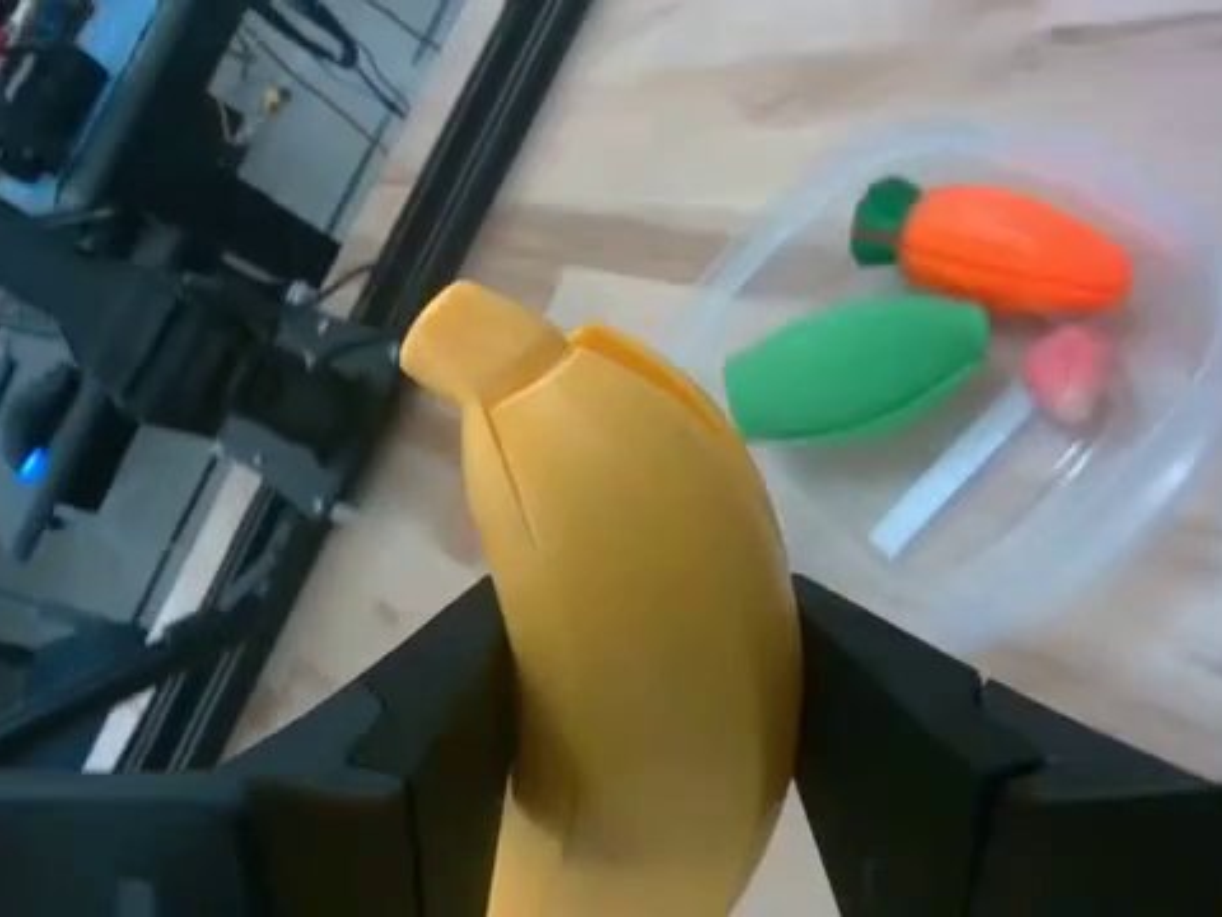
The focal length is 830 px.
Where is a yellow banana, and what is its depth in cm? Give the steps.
Position in the image: (640, 640)
Endpoints: (502, 612), (784, 569)
Size in pixels = √((784 - 502)² + (612 - 569)²) = 285 px
Actual size ≈ 2.8 cm
Distance from the camera = focal length × actual size / size in pixels = 830 × 2.8 / 285 = 8.2 cm
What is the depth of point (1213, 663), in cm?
22.5
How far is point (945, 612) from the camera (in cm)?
27.3
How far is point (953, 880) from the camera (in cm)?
6.4
